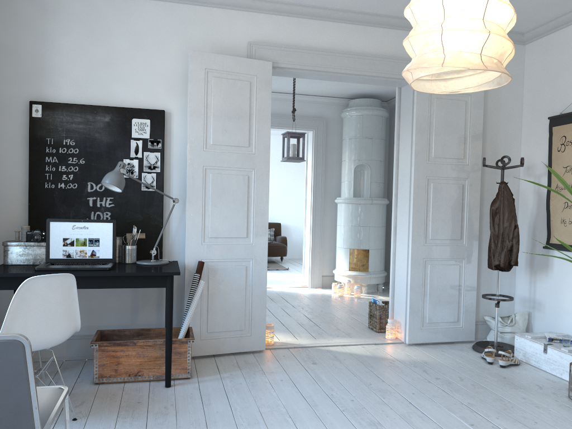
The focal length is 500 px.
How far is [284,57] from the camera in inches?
158

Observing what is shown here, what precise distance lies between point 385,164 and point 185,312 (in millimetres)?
4836

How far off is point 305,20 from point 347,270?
3.77 m

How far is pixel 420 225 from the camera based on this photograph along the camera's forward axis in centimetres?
432

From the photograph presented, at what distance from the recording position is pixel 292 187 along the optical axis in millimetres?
11345

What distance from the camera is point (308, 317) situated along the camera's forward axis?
5352 millimetres

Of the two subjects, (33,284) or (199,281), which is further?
(199,281)

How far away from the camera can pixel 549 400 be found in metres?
3.16

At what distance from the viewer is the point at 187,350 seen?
3.36 meters

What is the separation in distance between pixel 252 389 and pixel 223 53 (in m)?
2.55

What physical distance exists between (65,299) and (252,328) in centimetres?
171

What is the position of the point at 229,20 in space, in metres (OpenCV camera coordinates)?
(-0.45, -1.61, 3.94)

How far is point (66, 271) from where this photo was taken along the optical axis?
10.1 ft

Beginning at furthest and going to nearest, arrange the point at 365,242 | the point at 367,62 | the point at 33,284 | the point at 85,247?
the point at 365,242 → the point at 367,62 → the point at 85,247 → the point at 33,284

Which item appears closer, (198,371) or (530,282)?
(198,371)

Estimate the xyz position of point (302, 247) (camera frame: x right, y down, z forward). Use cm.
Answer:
(38, 56, 1146)

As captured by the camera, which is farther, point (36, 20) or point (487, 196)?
point (487, 196)

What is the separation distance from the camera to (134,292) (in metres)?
3.85

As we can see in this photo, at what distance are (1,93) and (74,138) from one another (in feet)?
1.93

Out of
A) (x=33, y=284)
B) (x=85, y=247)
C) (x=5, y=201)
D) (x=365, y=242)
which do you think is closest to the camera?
(x=33, y=284)

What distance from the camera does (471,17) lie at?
4.67 ft

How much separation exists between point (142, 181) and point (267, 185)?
0.97 metres

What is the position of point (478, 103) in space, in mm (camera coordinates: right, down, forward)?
(1719, -1069, 4413)
